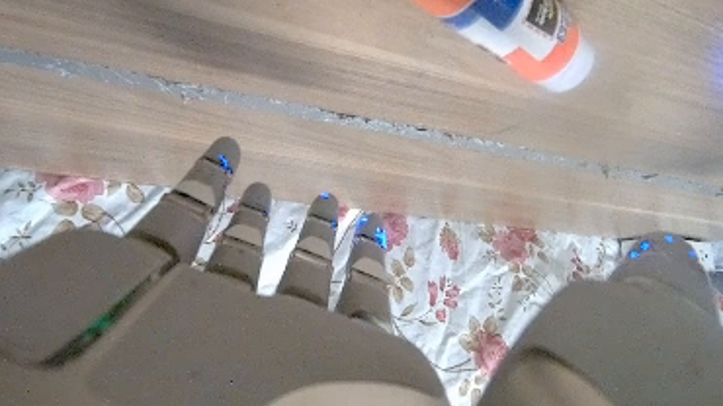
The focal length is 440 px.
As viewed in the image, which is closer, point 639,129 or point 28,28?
point 28,28

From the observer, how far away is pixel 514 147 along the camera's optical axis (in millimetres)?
337

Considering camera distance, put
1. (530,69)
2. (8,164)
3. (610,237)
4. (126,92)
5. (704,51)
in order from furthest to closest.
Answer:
(610,237) → (8,164) → (126,92) → (704,51) → (530,69)

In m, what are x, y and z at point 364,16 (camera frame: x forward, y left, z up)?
(0.183, -0.001, 0.072)

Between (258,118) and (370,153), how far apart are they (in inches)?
4.03

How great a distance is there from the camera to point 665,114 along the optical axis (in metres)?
0.278

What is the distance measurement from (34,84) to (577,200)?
19.76 inches

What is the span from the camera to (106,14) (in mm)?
179

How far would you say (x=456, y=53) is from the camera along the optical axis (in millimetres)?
210

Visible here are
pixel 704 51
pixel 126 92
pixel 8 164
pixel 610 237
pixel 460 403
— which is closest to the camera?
pixel 704 51

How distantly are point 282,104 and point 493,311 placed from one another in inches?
18.03

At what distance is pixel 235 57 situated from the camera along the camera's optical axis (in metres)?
0.211

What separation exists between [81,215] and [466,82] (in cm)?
40.2

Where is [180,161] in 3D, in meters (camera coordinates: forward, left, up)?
(0.374, 0.160, 0.034)

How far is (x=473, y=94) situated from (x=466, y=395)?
1.403ft

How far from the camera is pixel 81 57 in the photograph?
21.0cm

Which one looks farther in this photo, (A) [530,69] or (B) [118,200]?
(B) [118,200]

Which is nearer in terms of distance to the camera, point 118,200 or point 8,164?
point 8,164

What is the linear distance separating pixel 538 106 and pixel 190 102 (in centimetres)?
21.0

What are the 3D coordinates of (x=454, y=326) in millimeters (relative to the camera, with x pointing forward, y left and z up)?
(583, -119, -150)

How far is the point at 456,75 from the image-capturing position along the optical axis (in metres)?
0.230

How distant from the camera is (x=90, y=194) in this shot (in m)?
0.439

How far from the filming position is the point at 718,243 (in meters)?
0.796
